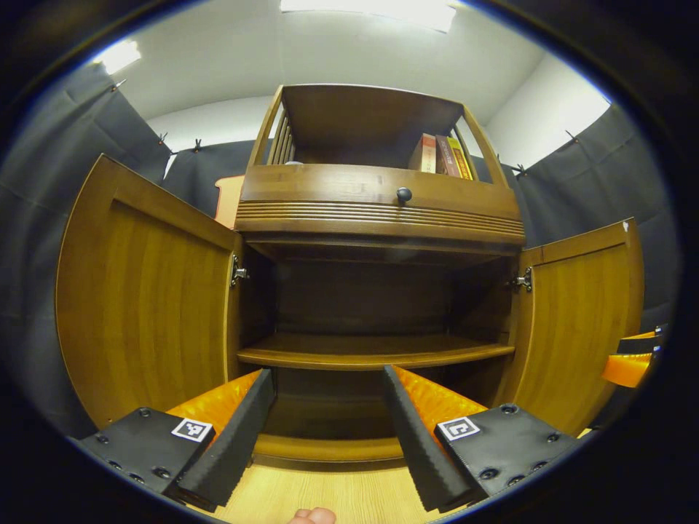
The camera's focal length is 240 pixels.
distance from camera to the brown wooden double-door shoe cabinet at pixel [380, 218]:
36cm
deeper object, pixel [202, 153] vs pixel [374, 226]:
pixel [202, 153]
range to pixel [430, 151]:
59cm
